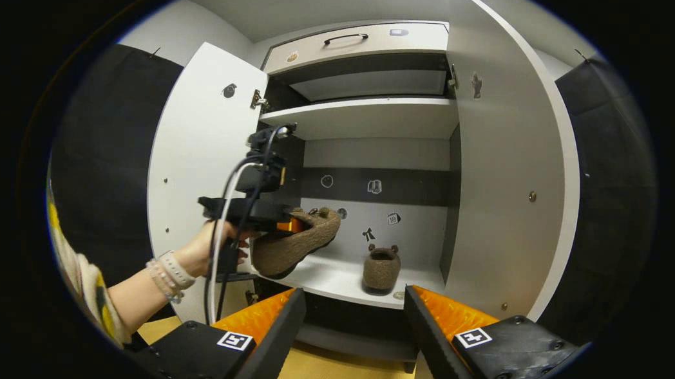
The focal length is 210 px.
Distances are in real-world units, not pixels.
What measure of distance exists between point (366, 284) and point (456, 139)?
45.5 cm

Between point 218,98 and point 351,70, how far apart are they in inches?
14.17

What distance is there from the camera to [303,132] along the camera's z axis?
64.2cm

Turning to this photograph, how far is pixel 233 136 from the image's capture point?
0.427m

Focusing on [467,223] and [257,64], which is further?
[257,64]

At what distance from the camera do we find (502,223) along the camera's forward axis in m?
0.146

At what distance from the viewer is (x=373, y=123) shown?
513 mm

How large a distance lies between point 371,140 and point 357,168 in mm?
120

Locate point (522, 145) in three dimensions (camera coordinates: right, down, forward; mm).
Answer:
(148, -44, 111)

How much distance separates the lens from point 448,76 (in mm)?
421

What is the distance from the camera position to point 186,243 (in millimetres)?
311

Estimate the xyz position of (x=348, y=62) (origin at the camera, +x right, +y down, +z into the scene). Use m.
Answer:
(0.020, -0.381, 0.443)

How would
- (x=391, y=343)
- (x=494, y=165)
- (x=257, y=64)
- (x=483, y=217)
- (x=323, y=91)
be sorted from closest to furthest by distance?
(x=494, y=165) < (x=483, y=217) < (x=391, y=343) < (x=257, y=64) < (x=323, y=91)

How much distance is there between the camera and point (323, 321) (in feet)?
1.575

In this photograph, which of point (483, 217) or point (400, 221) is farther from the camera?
point (400, 221)

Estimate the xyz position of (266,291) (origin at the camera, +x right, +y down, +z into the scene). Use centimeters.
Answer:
(-21.7, 33.5, 50.8)

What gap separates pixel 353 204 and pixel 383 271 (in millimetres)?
315

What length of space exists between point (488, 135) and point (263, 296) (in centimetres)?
66.3

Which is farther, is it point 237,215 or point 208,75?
point 208,75

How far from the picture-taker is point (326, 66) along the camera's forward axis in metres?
0.467

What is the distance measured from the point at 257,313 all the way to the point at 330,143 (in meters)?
0.673

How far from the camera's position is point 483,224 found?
7.79 inches

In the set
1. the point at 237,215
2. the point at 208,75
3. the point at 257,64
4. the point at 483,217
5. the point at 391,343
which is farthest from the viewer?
the point at 257,64
